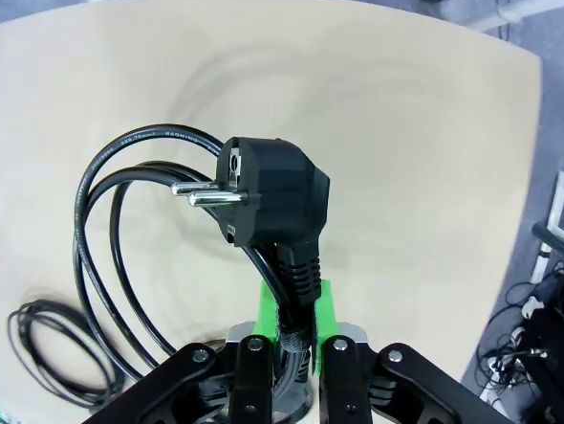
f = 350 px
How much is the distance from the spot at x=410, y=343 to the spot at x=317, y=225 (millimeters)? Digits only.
240

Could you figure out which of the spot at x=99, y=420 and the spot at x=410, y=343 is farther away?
spot at x=410, y=343

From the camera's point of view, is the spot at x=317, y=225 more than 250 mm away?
No.

